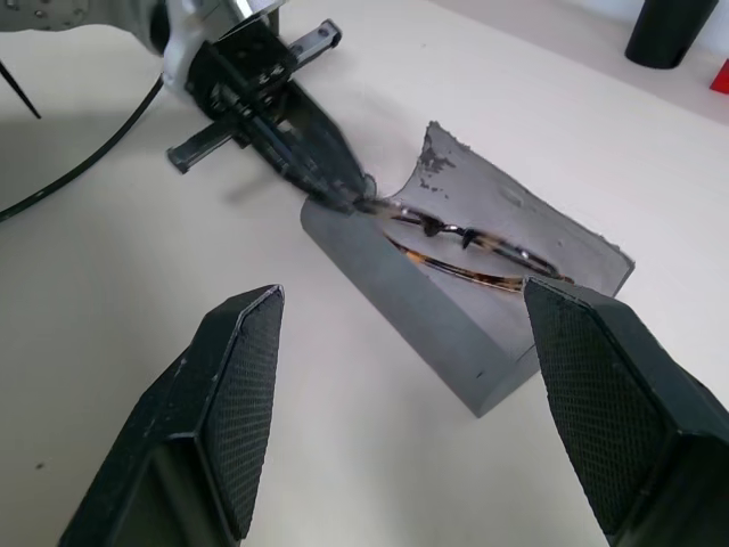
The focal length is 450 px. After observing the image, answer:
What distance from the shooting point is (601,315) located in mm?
74

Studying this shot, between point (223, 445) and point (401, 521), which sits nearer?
point (223, 445)

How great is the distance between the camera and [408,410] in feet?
0.666

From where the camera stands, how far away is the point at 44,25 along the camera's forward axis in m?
0.265

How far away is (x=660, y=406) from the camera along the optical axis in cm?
5.9

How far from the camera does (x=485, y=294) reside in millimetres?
243

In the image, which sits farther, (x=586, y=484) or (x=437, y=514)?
(x=437, y=514)

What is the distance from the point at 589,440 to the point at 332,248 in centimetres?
20.1

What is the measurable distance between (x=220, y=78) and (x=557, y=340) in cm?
22.3

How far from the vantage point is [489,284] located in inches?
9.67

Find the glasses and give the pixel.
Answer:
[463,241]

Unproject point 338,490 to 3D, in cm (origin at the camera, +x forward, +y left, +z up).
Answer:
(17.8, 0.8, -8.6)

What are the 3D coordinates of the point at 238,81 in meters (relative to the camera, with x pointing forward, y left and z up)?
(0.234, 0.063, 0.102)

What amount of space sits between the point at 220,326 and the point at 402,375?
15.3cm

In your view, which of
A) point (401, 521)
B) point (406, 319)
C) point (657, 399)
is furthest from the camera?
point (406, 319)

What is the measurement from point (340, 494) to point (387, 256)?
0.404 ft

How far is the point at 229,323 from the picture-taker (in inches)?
2.96

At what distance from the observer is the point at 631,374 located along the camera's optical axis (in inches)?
2.52
